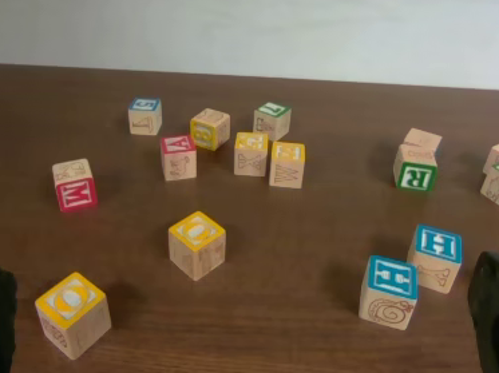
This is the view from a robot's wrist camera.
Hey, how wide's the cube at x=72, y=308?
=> approximately 0.04 metres
